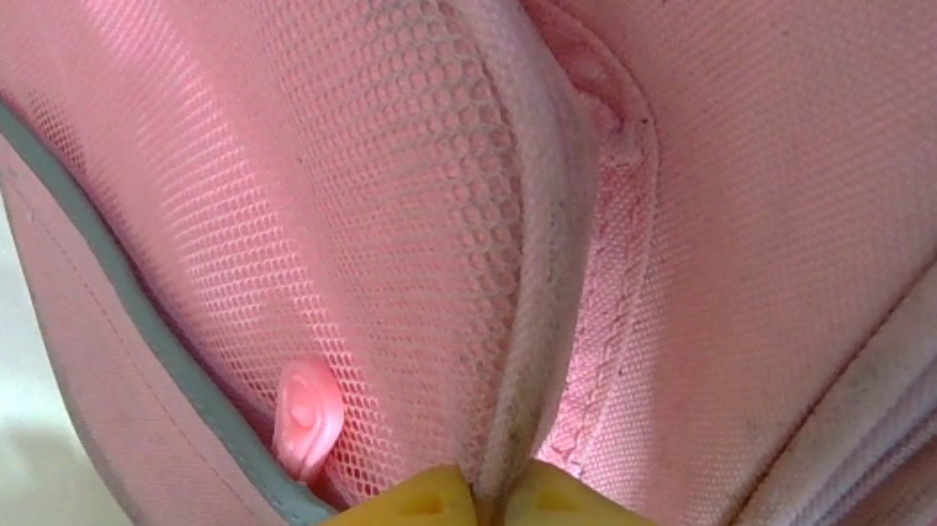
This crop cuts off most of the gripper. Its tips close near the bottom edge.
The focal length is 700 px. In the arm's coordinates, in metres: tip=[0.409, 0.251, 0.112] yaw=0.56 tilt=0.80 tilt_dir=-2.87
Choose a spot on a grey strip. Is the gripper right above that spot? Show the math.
Grey strip: at (289, 496)
Spot straight below the gripper: (491, 505)
Offset right in the picture ≈ -0.041 m
Offset up in the picture ≈ -0.014 m
Picture right, in the arm's axes = (cos(yaw), sin(yaw)) = (cos(0.56), sin(0.56)) = (0.847, 0.531)
Picture up, in the arm's axes = (-sin(yaw), cos(yaw)) = (-0.531, 0.847)
Move = offset right * picture right + offset up * picture up = -0.041 * (0.847, 0.531) + (-0.014) * (-0.531, 0.847) = (-0.027, -0.034) m
Goal = tip + move = (0.409, 0.251) + (-0.027, -0.034) = (0.382, 0.217) m
Length of the move = sqrt((-0.027)^2 + (-0.034)^2) = 0.043 m
Lined up (within 0.02 m)? 0.043 >= 0.02, so no
